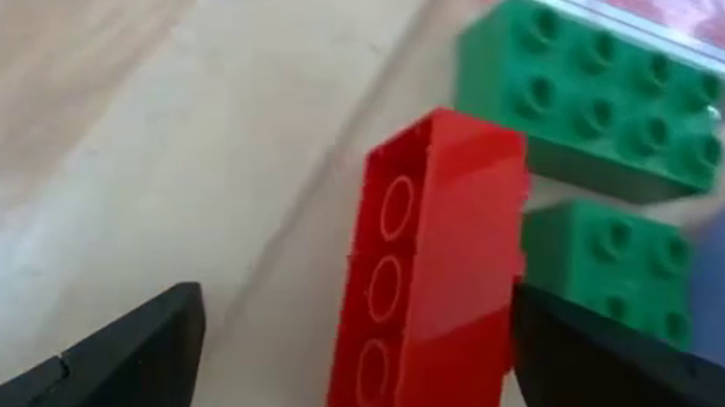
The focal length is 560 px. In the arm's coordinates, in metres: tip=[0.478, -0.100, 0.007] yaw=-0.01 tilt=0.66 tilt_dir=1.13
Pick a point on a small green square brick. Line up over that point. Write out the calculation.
Small green square brick: pixel (608, 257)
Where the gripper would land: (362, 309)
Offset right in the image ≈ 0.053 m
Offset up in the image ≈ 0.012 m
Image right, in the arm's axes = (cos(yaw), sin(yaw)) = (cos(-0.01), sin(-0.01)) = (1.000, -0.010)
Image up, in the arm's axes = (-sin(yaw), cos(yaw)) = (0.010, 1.000)
Move = offset right × image right + offset up × image up = 0.053 × (1.000, -0.010) + 0.012 × (0.010, 1.000) = (0.053, 0.011) m
Goal = tip + move = (0.478, -0.100) + (0.053, 0.011) = (0.531, -0.089) m
Length of the move = √(0.053² + 0.011²) = 0.054 m
Lined up before moving (within 0.02 m)? 0.054 ≥ 0.02, so no
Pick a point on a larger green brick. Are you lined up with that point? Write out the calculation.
Larger green brick: pixel (611, 106)
Where the gripper would land: (362, 309)
Offset right in the image ≈ 0.057 m
Offset up in the image ≈ 0.046 m
Image right, in the arm's axes = (cos(yaw), sin(yaw)) = (cos(-0.01), sin(-0.01)) = (1.000, -0.010)
Image up, in the arm's axes = (-sin(yaw), cos(yaw)) = (0.010, 1.000)
Move = offset right × image right + offset up × image up = 0.057 × (1.000, -0.010) + 0.046 × (0.010, 1.000) = (0.057, 0.045) m
Goal = tip + move = (0.478, -0.100) + (0.057, 0.045) = (0.535, -0.055) m
Length of the move = √(0.057² + 0.045²) = 0.073 m
Lined up (within 0.02 m)? 0.073 ≥ 0.02, so no
